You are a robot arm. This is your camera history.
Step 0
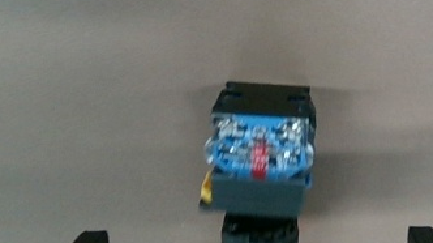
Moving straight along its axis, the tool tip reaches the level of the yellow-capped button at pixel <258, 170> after 7 mm.
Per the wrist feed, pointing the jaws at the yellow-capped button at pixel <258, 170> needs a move up.
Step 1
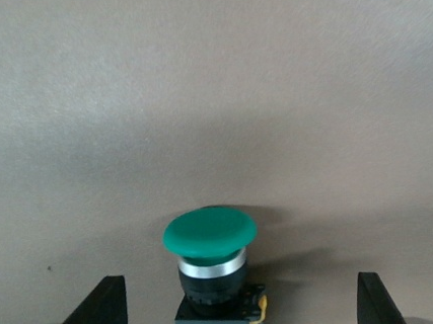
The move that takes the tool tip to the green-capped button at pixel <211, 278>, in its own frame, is 13 mm to the left, 4 mm up and 4 mm back.
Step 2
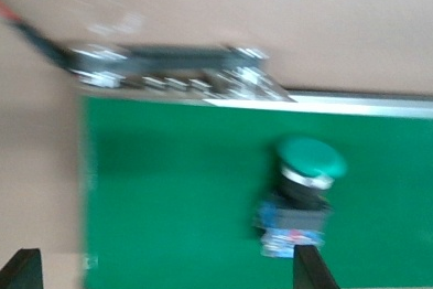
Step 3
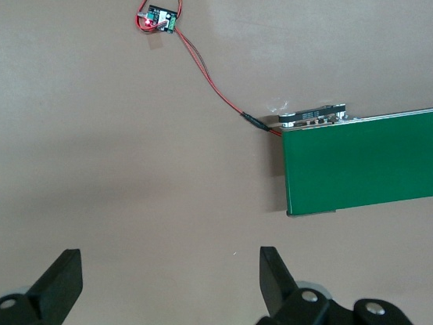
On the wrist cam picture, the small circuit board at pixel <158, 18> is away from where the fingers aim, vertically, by 235 mm up.
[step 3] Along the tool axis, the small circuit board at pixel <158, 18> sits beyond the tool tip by 367 mm.
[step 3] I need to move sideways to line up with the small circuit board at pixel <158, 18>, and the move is 47 mm to the left.
